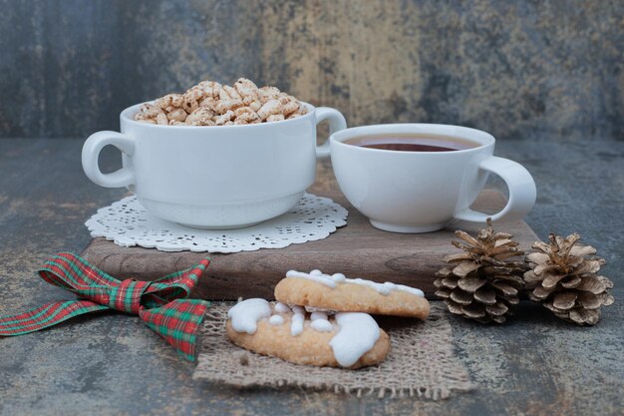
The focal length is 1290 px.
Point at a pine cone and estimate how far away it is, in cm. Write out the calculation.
Position in the image: (482, 276)
Opposite edges: (468, 317), (490, 218)
Apparent span = sqrt((490 - 468)**2 + (317 - 218)**2) = 101 px
True span ~ 5.6 cm
Depth = focal length * true span / apparent span = 1290 * 5.6 / 101 = 71.5 cm
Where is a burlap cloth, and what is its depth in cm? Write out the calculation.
Position in the image: (391, 378)
Opposite edges: (197, 360), (463, 364)
Apparent span = sqrt((463 - 197)**2 + (364 - 360)**2) = 266 px
True span ~ 13.4 cm
Depth = focal length * true span / apparent span = 1290 * 13.4 / 266 = 65.0 cm
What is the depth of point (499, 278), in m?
0.719
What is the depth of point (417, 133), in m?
0.833
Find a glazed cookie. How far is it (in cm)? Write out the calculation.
Position in the image: (306, 335)
Opposite edges: (228, 321), (388, 347)
Apparent span = sqrt((388 - 228)**2 + (347 - 321)**2) = 162 px
True span ~ 8.3 cm
Depth = focal length * true span / apparent span = 1290 * 8.3 / 162 = 66.1 cm
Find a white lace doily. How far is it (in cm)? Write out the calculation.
Position in the image: (194, 239)
Opposite edges: (89, 229), (346, 223)
Apparent span = sqrt((346 - 89)**2 + (229 - 223)**2) = 257 px
True span ~ 15.9 cm
Depth = focal length * true span / apparent span = 1290 * 15.9 / 257 = 79.8 cm
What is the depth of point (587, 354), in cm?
68.0
